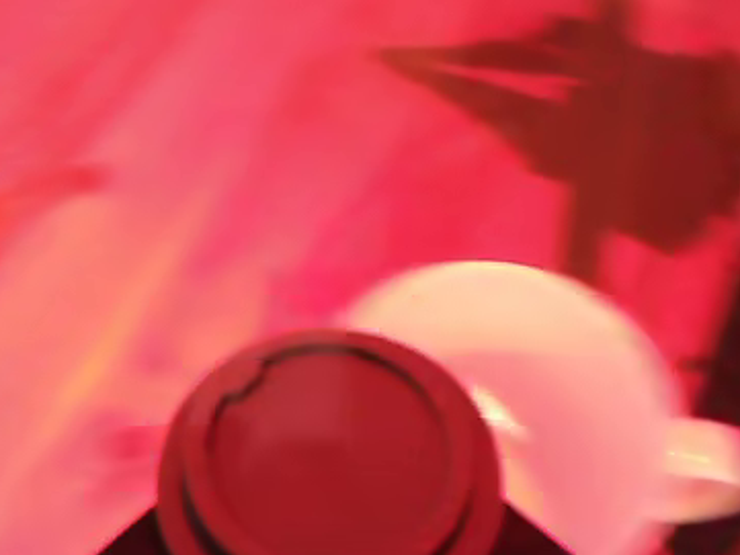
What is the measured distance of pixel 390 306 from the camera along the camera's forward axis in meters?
0.234

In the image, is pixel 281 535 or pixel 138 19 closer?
pixel 281 535

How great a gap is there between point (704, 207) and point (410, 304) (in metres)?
0.171

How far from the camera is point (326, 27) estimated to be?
383 mm

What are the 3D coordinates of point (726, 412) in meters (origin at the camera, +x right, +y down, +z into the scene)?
(0.116, 0.044, 0.320)

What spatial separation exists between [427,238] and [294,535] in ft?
0.856

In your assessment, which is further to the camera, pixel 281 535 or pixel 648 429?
pixel 648 429

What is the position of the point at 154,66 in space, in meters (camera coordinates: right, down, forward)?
(-0.085, -0.084, 0.361)

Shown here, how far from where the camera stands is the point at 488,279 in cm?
24.1

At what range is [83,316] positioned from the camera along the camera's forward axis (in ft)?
1.001

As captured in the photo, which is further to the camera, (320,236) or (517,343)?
(320,236)

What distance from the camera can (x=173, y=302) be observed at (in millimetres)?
313

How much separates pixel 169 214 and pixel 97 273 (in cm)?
3.4

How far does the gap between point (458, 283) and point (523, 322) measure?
2.1 centimetres

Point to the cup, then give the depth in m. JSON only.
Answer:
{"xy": [568, 386], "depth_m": 0.253}

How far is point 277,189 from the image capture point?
0.340 metres

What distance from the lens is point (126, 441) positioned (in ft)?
0.941

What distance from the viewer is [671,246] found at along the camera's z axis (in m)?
0.350
